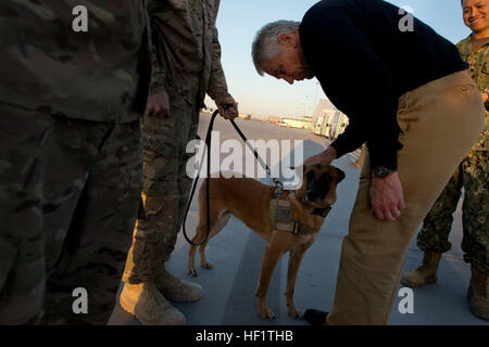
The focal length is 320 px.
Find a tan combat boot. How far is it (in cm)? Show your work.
Position in the image: (149, 305)
Edge pixels: (123, 291), (184, 323)
Apparent size = √((184 − 123)² + (323 − 291)²) = 69 px
Physical size ≈ 28.1 cm
Depth = focal length × physical size / apparent size = 320 × 28.1 / 69 = 130.3 cm
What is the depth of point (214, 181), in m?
1.908
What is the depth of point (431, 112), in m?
0.940
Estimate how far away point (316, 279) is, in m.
1.722
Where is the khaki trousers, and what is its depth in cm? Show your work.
Position in the image: (422, 181)
Edge pixels: (343, 322), (465, 71)
Apparent size = √((465 − 343)² + (322 − 71)²) = 279 px
Physical size ≈ 84.5 cm
Depth = focal length × physical size / apparent size = 320 × 84.5 / 279 = 96.9 cm
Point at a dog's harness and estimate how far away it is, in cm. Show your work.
Position in the image: (286, 214)
Edge pixels: (270, 205), (318, 228)
Apparent size = √((318 − 270)² + (228 − 205)²) = 53 px
Physical size ≈ 25.9 cm
Depth = focal length × physical size / apparent size = 320 × 25.9 / 53 = 156.4 cm
